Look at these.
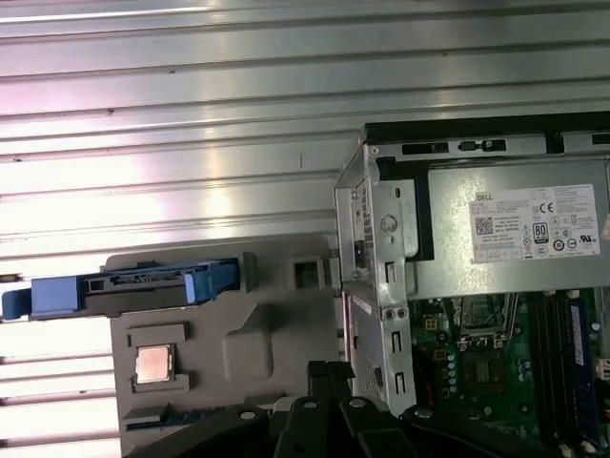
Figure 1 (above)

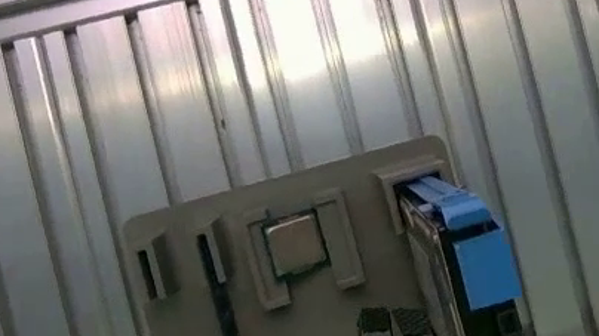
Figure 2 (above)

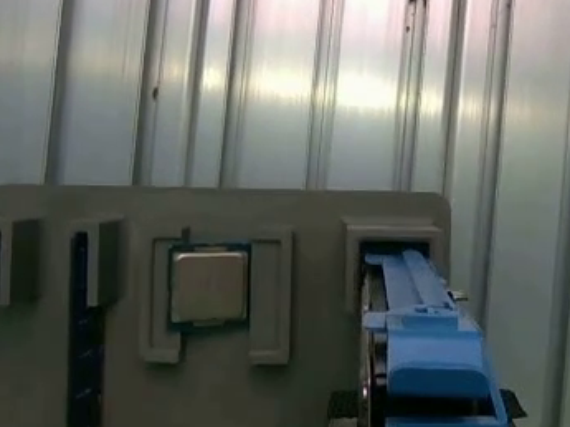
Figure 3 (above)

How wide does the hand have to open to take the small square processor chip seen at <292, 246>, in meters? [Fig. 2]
Approximately 0.032 m
